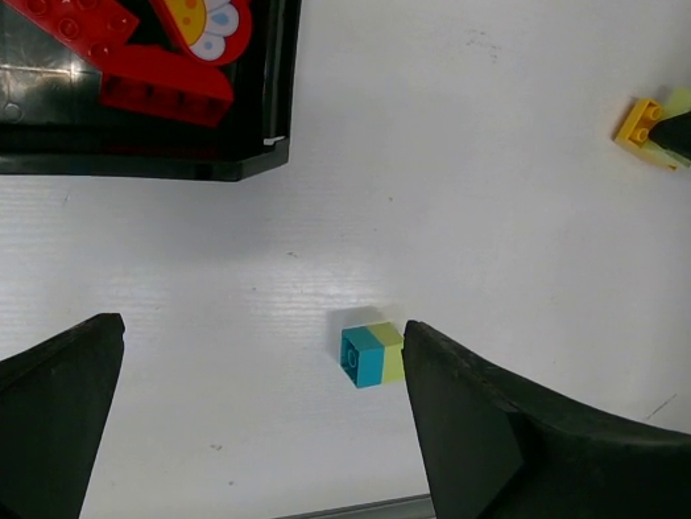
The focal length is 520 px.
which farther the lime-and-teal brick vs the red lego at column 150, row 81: The lime-and-teal brick.
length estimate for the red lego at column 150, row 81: 0.063 metres.
